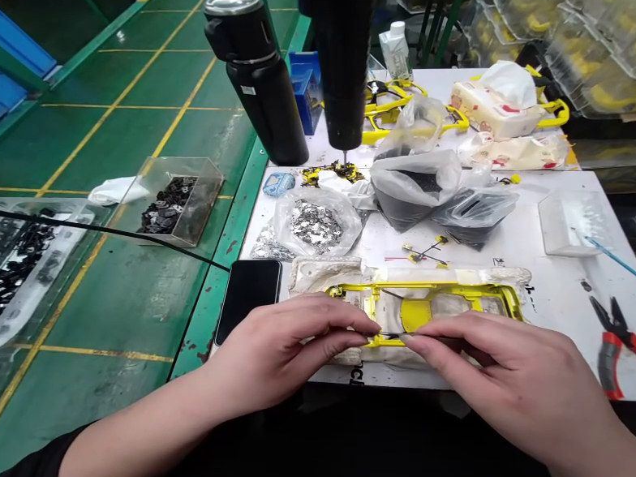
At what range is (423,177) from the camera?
38.7cm

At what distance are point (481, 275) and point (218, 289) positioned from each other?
39.0cm

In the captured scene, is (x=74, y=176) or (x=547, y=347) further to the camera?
(x=74, y=176)

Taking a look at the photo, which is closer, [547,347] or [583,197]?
[547,347]

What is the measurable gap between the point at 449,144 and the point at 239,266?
1.693 ft

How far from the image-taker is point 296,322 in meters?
0.176

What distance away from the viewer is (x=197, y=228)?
1.519 feet

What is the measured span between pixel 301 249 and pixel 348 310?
20.1 cm

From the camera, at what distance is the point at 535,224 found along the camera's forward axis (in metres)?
0.385

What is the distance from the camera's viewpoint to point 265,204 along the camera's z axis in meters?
0.472

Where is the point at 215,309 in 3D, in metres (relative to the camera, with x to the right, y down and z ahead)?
(-0.151, 0.141, 0.390)

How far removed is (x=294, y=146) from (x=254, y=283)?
32.5cm

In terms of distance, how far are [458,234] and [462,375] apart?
0.285 m

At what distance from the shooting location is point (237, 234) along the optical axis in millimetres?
460

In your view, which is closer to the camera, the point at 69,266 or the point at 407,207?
the point at 407,207

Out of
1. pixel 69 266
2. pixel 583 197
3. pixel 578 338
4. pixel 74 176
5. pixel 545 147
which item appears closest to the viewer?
pixel 578 338

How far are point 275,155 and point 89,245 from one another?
39.4cm

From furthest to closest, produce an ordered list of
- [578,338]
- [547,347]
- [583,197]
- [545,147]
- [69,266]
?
[69,266] > [545,147] > [583,197] > [578,338] > [547,347]

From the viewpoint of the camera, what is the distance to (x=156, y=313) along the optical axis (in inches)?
16.09

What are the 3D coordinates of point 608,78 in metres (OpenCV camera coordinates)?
(0.541, -0.395, 0.445)

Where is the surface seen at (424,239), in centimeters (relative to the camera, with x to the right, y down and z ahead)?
(17.1, 0.3, 39.4)

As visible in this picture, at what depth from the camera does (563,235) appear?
1.088 ft

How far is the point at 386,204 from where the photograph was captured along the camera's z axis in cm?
39.7
